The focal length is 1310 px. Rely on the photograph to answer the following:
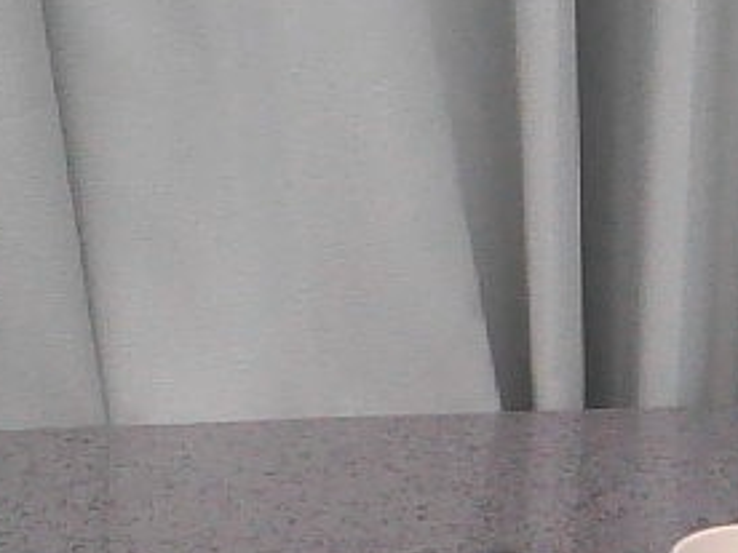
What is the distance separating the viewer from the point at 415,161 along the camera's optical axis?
62.2 cm

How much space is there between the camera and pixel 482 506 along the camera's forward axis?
0.511m

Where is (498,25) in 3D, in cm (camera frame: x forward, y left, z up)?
(63.3, -6.2, 12.0)

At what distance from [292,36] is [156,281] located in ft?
0.437

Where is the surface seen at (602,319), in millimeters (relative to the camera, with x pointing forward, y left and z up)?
(674, -122, -22)

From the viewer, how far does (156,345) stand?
640mm

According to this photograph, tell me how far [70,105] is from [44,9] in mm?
43

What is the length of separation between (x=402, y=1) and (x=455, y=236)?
0.112 meters

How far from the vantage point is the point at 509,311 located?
2.155 feet

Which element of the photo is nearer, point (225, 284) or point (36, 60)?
point (36, 60)

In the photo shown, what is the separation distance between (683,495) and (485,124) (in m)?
0.217

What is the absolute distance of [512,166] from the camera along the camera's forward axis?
64.6 cm

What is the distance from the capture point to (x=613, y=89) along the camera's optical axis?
65.5 centimetres

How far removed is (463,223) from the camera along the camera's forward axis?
2.096ft

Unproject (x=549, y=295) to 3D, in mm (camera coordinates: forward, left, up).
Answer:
(647, -90, -9)

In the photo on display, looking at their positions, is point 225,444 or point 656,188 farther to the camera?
point 656,188

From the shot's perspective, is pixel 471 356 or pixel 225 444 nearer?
pixel 225 444

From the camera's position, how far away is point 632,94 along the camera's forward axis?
0.650 metres

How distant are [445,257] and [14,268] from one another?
0.198 meters

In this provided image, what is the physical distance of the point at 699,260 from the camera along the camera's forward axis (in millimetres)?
657

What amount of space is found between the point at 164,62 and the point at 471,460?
23.4cm
